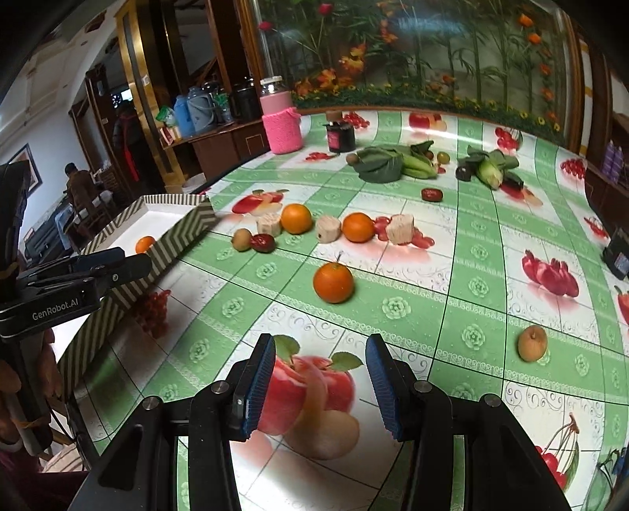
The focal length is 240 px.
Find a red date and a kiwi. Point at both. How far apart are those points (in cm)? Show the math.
Red date: pixel (262, 243), depth ≈ 24.6 cm
Kiwi: pixel (241, 239), depth ≈ 25.2 cm
Offset across the image ≈ 2.7 cm
Depth offset = 25.2 - 24.6 = 0.6 cm
Total distance = √(offset across the image² + depth offset²) = √(2.7² + 0.6²) = 2.8 cm
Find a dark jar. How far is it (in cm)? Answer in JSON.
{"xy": [340, 136], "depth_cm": 42.1}
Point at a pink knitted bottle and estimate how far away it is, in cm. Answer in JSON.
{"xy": [280, 118], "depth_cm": 43.0}
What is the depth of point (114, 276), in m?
0.125
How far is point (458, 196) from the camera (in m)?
0.284
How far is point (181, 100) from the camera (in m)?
1.176
